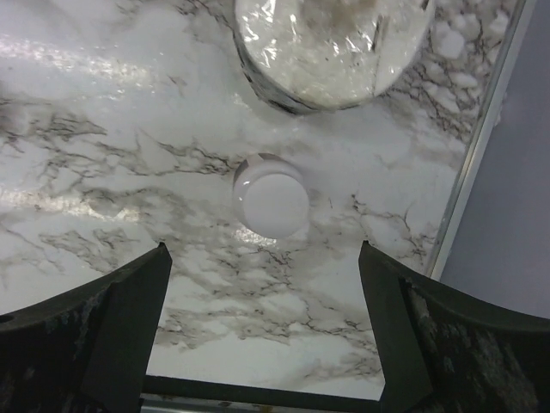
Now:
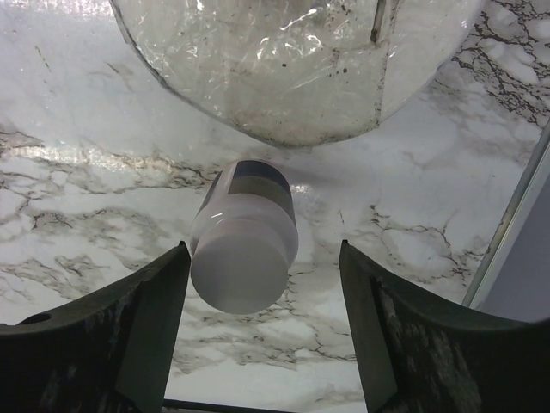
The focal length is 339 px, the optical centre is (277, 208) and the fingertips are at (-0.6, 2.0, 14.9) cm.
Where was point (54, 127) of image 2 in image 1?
[117, 119]
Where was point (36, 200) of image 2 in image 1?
[89, 178]
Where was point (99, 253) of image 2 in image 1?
[132, 227]
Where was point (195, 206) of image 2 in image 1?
[220, 189]
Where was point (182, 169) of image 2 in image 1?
[213, 159]
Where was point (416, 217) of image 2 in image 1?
[384, 205]
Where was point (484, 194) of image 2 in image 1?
[431, 190]
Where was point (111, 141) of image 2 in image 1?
[160, 133]
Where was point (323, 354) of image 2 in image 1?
[312, 328]
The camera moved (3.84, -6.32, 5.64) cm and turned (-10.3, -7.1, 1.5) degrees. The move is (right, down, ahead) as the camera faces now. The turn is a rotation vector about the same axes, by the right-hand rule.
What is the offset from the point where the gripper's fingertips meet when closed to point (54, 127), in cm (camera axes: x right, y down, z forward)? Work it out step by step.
Match in image 1: (117, 119)
Lens distortion: small
Corrected for the turn = (117, 119) rotated by (10.3, 7.1, -1.5) degrees = (155, 60)
Shift in x = 155 - 54 = 101 px
Pixels from centre = 155 - 277 = -122 px
Depth = (focal length × move right - pixels from centre × move ahead) / shift = (339 × 3.84 - (-122) × 5.64) / 101 = (1301.76 - (-688.08)) / 101 = 1989.84 / 101 = 19.7 cm
Right of the camera ≈ -13.2 cm
Down from the camera ≈ -4.7 cm
From the fingertips = (right, down, depth) - fingertips = (-13.2, -4.7, 19.7) - (-0.6, 2.0, 14.9) = (-12.6, -6.7, 4.8) cm
Between the fingers? no
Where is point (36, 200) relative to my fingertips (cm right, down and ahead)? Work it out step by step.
Match in image 1: (89, 178)
Lens distortion: small
Corrected for the turn = (89, 178) rotated by (10.3, 7.1, -1.5) degrees = (135, 123)
Shift in x = 135 - 36 = 99 px
Pixels from centre = 135 - 277 = -142 px
Depth = (focal length × move right - pixels from centre × move ahead) / shift = (339 × 3.84 - (-142) × 5.64) / 99 = (1301.76 - (-800.88)) / 99 = 2102.64 / 99 = 21.2 cm
Right of the camera ≈ -15.3 cm
Down from the camera ≈ -0.5 cm
From the fingertips = (right, down, depth) - fingertips = (-15.3, -0.5, 21.2) - (-0.6, 2.0, 14.9) = (-14.7, -2.5, 6.3) cm
Between the fingers? no
